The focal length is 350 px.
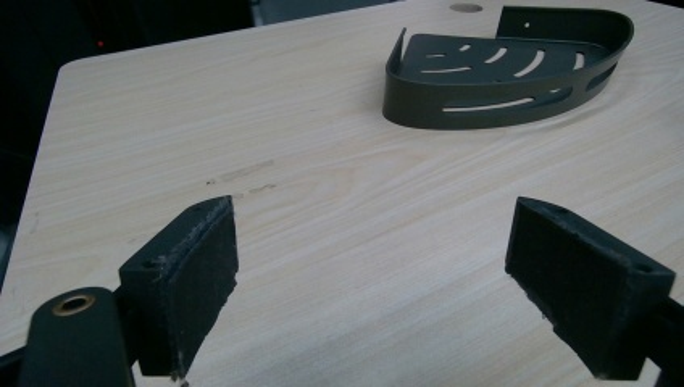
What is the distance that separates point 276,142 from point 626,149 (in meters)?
0.273

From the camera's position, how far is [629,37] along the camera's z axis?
1.085 ft

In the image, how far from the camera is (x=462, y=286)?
0.187m

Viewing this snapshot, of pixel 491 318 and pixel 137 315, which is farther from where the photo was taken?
pixel 491 318

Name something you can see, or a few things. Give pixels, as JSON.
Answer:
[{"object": "basket", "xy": [499, 79]}]

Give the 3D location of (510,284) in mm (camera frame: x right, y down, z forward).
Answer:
(90, 49, 187)

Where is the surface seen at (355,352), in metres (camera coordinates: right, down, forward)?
(0.006, 0.075, 0.165)

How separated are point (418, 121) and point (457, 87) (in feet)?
0.130

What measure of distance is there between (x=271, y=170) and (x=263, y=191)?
0.075 feet

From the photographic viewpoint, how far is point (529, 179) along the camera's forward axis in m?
0.245

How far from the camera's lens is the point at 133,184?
25.7 cm

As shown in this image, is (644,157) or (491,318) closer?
(491,318)

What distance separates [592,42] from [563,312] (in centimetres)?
44.7

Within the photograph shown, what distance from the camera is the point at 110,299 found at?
0.204ft

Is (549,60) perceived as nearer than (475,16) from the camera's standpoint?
Yes

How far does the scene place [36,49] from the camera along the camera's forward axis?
38.27 inches

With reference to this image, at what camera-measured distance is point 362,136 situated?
0.290 meters

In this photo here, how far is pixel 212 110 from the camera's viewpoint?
330 millimetres
